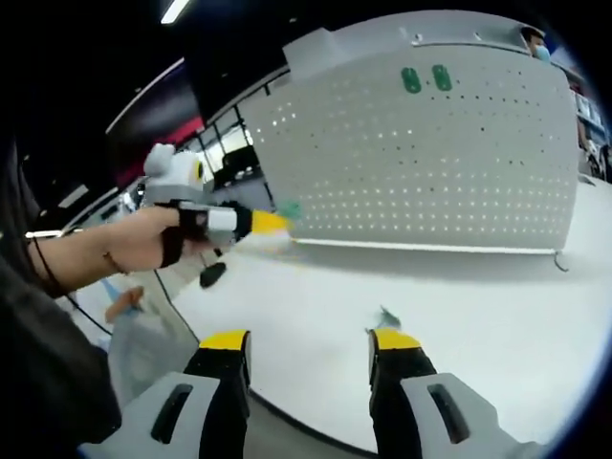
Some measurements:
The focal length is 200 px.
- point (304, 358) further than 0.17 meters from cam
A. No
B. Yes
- B.
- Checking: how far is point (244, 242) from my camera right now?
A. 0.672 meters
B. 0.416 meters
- A.
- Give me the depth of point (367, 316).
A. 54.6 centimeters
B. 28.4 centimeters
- B.
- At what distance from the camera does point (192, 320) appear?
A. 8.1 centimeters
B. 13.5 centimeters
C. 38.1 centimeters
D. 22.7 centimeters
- C.
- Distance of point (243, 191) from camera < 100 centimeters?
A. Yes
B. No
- B.
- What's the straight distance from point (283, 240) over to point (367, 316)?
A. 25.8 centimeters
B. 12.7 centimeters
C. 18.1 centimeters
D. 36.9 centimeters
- D.
